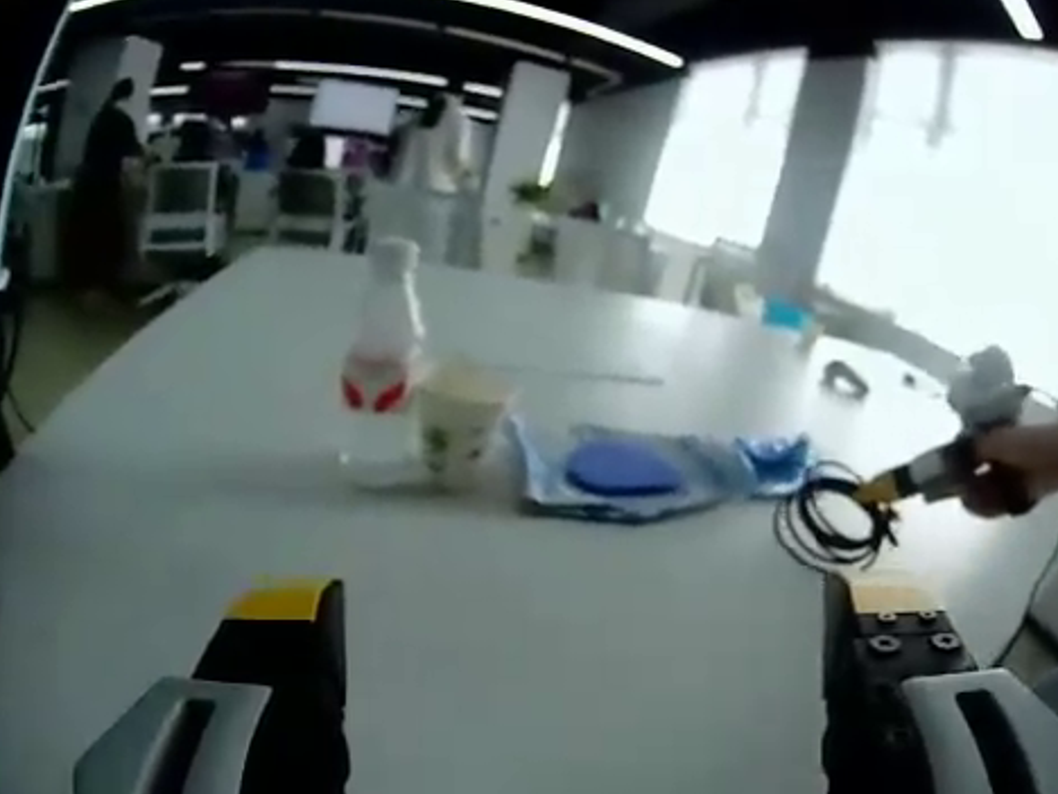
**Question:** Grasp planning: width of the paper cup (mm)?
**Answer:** 60

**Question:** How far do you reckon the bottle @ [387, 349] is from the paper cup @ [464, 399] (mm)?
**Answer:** 62

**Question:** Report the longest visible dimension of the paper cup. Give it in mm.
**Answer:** 89

